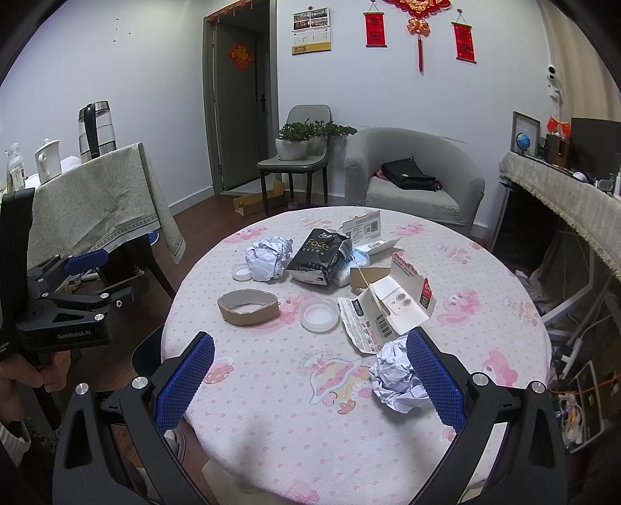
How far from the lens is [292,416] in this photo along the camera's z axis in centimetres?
15.0

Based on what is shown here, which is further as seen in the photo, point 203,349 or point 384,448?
point 384,448

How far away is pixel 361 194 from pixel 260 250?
2.992 ft

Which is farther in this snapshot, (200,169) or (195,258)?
(200,169)

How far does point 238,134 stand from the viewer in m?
2.334

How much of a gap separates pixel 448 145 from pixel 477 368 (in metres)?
1.434

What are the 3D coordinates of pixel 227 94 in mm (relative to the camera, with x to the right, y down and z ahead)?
(-874, -1768, 1968)

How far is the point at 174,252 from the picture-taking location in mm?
720

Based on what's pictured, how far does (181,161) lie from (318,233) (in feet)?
7.157

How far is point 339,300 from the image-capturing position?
24.3 cm

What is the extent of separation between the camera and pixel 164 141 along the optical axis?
63.58 inches

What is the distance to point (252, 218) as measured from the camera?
1.754 meters

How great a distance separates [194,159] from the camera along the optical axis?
1.995m

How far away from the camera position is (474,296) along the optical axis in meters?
0.246

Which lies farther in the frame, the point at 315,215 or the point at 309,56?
the point at 309,56

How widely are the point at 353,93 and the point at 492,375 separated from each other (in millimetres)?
1767

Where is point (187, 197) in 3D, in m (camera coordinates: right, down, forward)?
(-1.205, -0.626, 2.065)

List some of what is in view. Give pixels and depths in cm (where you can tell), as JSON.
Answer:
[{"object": "bigger crumpled paper ball", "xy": [268, 256], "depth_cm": 27.8}, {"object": "small crumpled paper ball", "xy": [396, 381], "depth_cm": 14.0}, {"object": "black tissue pack", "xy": [320, 255], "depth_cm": 26.8}, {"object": "torn open white box", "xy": [392, 307], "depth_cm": 21.1}, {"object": "brown cardboard tape ring", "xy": [248, 307]}]
